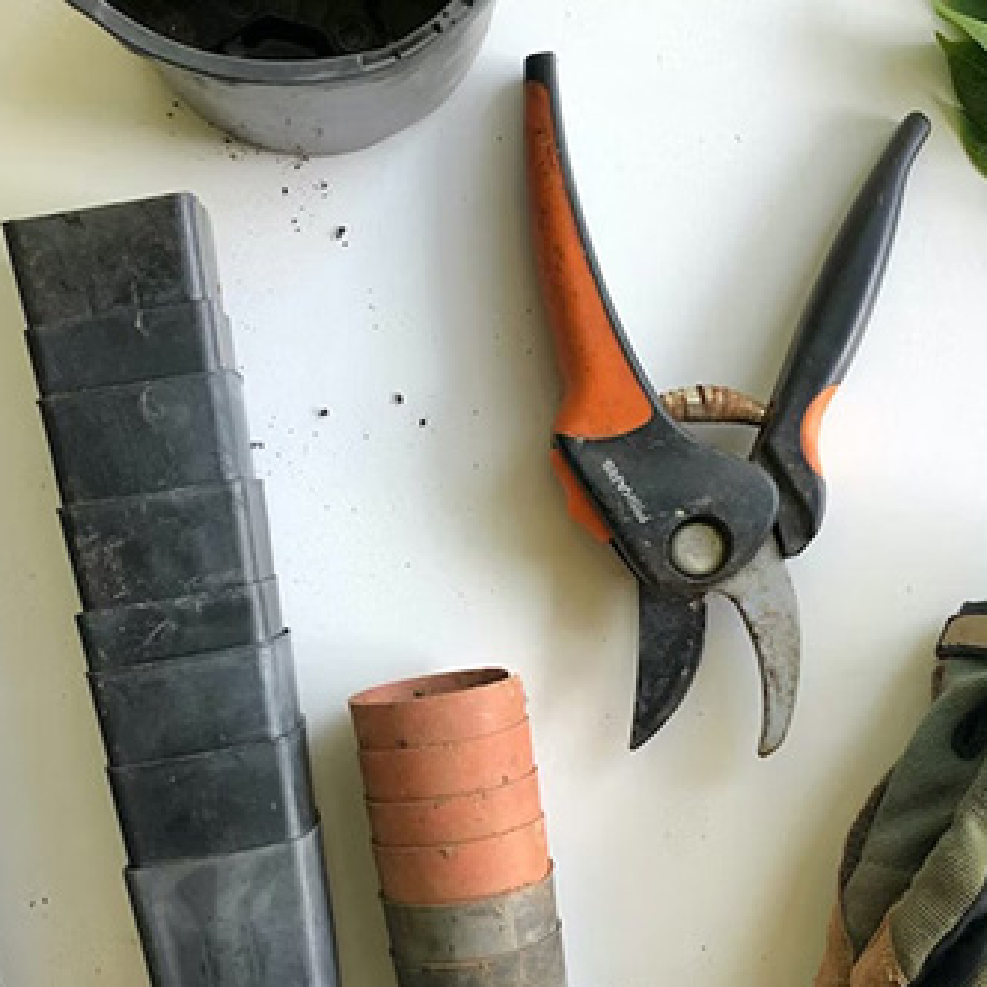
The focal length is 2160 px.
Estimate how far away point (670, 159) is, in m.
0.642
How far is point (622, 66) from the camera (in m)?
0.639
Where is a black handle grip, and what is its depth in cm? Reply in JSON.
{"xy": [833, 340], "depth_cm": 62.3}
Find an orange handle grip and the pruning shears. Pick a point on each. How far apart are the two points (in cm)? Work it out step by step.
Orange handle grip: pixel (575, 283), depth ≈ 61.6 cm
Pruning shears: pixel (691, 477), depth ≈ 61.3 cm
Gap in the image plane ≈ 6.4 cm
Depth gap = 61.6 - 61.3 = 0.3 cm
Total distance = sqrt(gap in the image plane^2 + depth gap^2) = sqrt(6.4^2 + 0.3^2) = 6.4 cm
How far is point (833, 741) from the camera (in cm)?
64.5
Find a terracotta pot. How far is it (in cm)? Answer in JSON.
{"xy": [438, 709], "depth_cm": 59.0}
